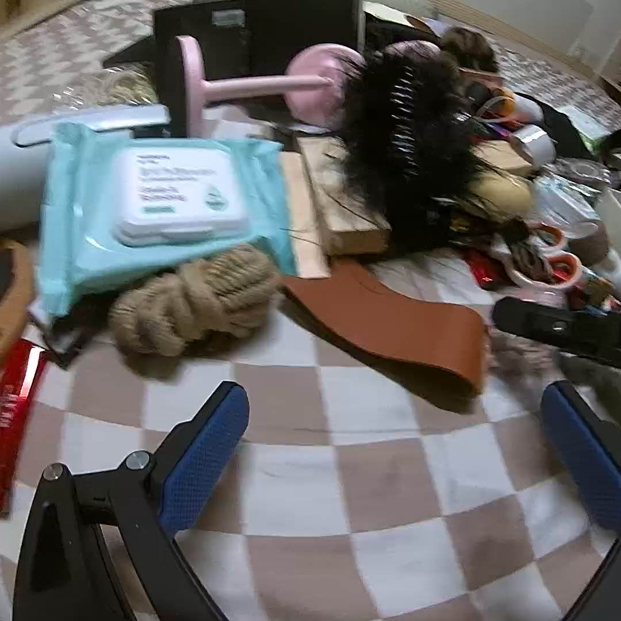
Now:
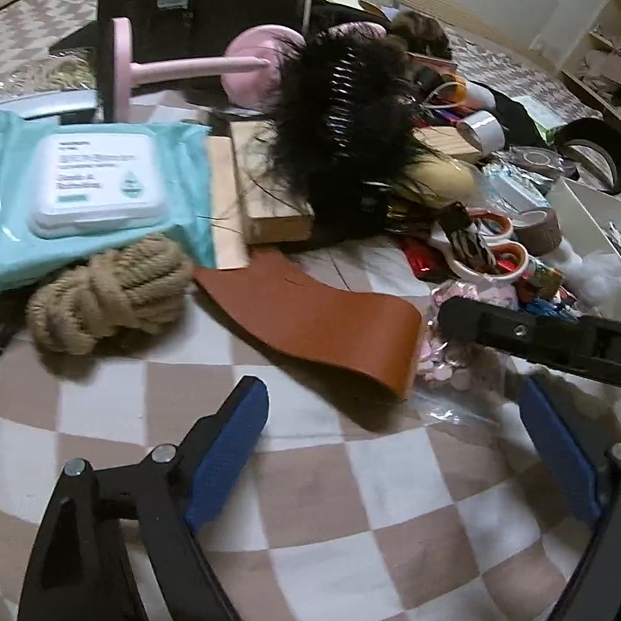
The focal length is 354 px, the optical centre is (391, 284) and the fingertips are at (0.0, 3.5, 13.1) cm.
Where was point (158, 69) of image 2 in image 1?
[227, 87]
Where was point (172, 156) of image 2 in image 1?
[249, 171]
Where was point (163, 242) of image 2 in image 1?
[253, 253]
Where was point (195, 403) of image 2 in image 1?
[283, 401]
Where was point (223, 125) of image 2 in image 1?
[289, 141]
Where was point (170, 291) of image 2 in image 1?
[262, 298]
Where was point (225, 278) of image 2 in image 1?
[310, 286]
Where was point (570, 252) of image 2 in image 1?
[617, 262]
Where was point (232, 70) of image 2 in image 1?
[296, 88]
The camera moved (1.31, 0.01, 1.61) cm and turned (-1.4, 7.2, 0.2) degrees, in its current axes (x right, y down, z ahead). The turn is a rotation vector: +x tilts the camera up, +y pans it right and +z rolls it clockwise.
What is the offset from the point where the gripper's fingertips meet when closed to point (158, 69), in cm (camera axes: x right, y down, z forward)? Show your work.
In image 1: (227, 87)
Lens distortion: too large to triangulate
Depth ≈ 14.6 cm
Right of the camera ≈ -13.8 cm
Down from the camera ≈ -12.7 cm
Offset = (right, down, depth) − fingertips = (-13.8, -12.7, 14.6) − (0.0, 3.5, 13.1) = (-13.8, -16.2, 1.5) cm
Would the fingertips close on that exact spot? no
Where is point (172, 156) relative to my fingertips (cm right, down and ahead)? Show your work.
In image 1: (249, 171)
Lens distortion: too large to triangulate
Depth ≈ 15.2 cm
Right of the camera ≈ -11.6 cm
Down from the camera ≈ -6.7 cm
Offset = (right, down, depth) − fingertips = (-11.6, -6.7, 15.2) − (0.0, 3.5, 13.1) = (-11.6, -10.2, 2.1) cm
Would the fingertips close on that exact spot? no
